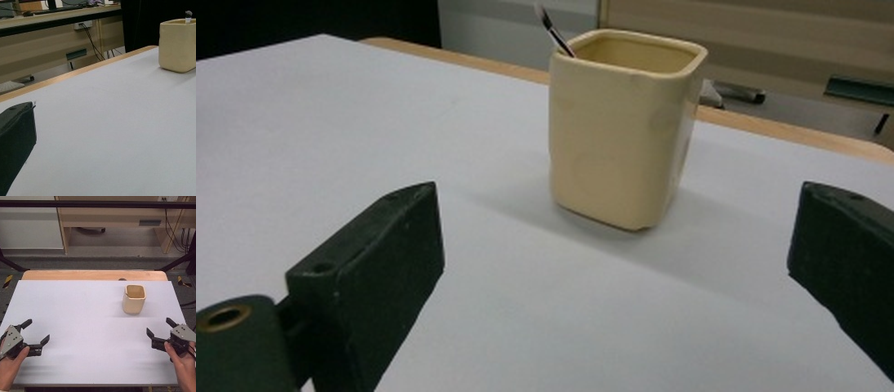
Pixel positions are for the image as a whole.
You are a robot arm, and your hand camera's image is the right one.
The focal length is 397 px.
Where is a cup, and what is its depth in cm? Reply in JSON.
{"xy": [623, 128], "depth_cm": 21.6}
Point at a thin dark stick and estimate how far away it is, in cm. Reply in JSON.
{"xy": [552, 32], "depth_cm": 22.0}
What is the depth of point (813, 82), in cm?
126.2
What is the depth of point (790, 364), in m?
0.19
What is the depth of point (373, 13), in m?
1.39
